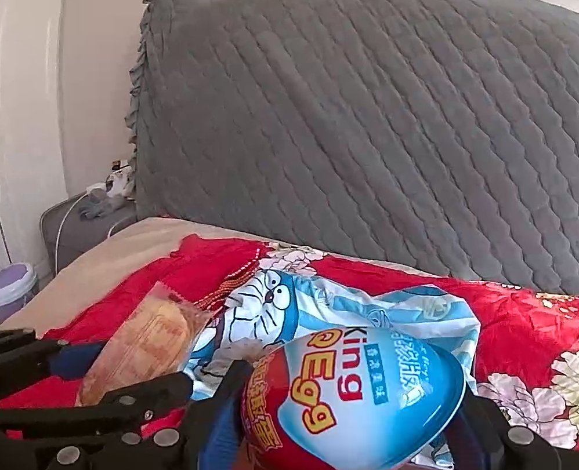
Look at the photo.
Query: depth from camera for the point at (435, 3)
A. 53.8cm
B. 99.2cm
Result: A
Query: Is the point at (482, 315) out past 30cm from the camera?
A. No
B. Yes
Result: B
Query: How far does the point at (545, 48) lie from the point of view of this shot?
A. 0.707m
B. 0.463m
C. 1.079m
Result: B
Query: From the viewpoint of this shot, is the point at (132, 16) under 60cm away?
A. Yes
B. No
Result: B
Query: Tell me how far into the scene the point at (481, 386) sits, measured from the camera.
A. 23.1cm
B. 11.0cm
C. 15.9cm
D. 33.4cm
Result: D
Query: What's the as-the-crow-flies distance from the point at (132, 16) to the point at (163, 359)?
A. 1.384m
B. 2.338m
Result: A
